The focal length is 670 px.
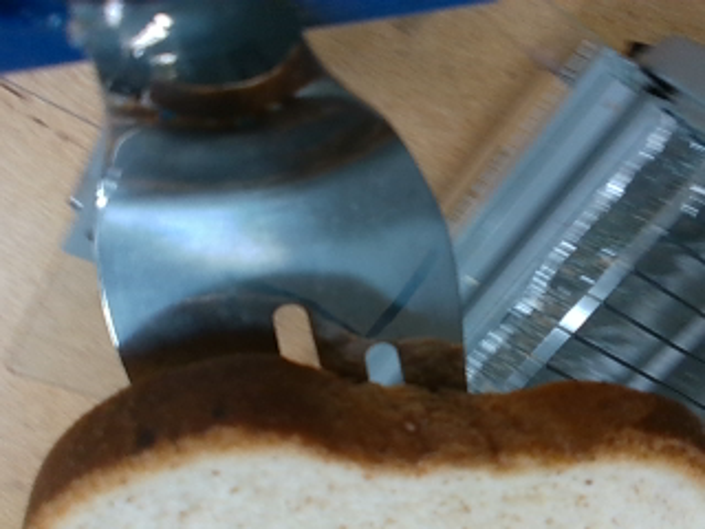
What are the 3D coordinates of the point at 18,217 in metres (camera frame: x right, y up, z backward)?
(-0.183, 0.024, -0.360)

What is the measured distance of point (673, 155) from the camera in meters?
0.288

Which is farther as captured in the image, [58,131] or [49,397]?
[49,397]

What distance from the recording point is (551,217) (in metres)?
0.311

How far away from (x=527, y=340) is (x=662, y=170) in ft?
0.318

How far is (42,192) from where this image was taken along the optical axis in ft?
1.165

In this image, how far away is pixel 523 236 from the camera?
0.319 meters

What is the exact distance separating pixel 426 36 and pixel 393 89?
0.100 ft

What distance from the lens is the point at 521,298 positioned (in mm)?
320

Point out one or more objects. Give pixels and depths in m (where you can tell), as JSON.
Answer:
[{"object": "rack", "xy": [591, 243], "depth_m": 0.304}, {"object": "toast", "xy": [375, 457]}]

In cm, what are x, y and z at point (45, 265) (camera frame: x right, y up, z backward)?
(-17.7, -0.2, -37.8)

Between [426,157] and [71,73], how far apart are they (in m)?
0.184

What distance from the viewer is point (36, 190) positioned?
354mm

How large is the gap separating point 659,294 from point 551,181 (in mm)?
95

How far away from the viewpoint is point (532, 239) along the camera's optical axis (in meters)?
0.316

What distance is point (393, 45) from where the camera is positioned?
338 mm

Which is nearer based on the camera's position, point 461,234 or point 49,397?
point 461,234
